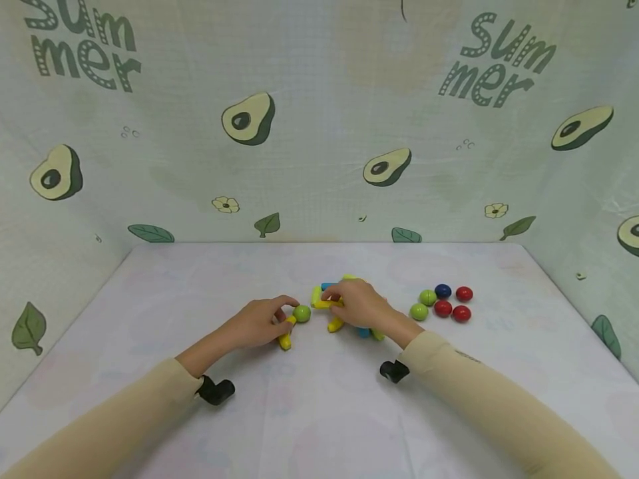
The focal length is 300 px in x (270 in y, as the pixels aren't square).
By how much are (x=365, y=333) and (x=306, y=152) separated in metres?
0.394

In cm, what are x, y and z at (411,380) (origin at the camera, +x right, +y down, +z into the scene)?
(14.8, 25.2, 47.8)

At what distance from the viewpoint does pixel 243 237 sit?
0.780 m

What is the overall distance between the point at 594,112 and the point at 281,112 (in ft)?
1.878

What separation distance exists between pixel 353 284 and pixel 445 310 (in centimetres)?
21.0

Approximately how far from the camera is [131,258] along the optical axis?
75.5 centimetres

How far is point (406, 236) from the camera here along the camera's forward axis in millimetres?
766

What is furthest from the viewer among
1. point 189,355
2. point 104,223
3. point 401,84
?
point 104,223

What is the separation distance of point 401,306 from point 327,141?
39.0 centimetres

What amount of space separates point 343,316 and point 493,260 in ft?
1.473

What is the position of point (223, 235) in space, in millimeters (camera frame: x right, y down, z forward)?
(-239, -11, 784)

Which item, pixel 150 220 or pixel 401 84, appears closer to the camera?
pixel 401 84

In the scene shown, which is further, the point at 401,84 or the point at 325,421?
the point at 401,84

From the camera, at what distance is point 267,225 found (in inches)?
29.17

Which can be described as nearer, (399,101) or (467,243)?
(399,101)

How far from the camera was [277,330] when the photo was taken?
0.518 meters

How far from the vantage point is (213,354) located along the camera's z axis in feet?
1.413

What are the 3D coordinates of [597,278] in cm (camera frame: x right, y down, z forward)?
(53.8, 8.3, 54.7)

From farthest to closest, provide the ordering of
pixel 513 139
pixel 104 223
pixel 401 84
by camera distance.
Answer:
pixel 104 223 → pixel 513 139 → pixel 401 84

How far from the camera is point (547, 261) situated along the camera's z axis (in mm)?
678

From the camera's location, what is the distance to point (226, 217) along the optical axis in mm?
727

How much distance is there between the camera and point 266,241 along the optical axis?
2.628 ft

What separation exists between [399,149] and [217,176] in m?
0.369
